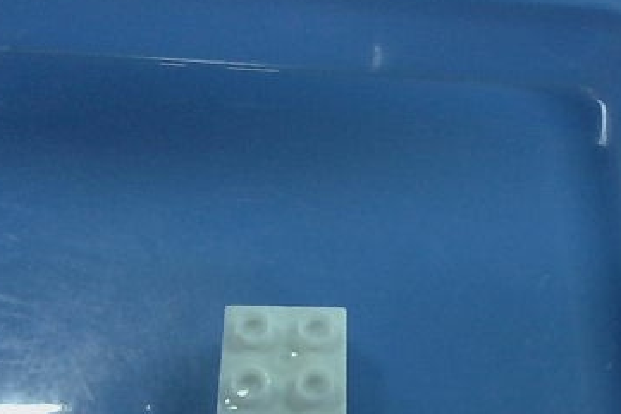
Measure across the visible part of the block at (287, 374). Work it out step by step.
Physical size ≈ 3.1 cm
Opposite edges: (221, 374), (344, 374)
Apparent size = 344 - 221 = 123 px
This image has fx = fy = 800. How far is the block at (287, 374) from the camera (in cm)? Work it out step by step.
Depth = focal length * physical size / apparent size = 800 * 3.1 / 123 = 20.2 cm
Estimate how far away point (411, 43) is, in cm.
27.1
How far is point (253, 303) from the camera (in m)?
0.23
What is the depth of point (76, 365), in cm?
21.8
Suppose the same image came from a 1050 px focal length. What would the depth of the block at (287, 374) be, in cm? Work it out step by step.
Depth = focal length * physical size / apparent size = 1050 * 3.1 / 123 = 26.5 cm
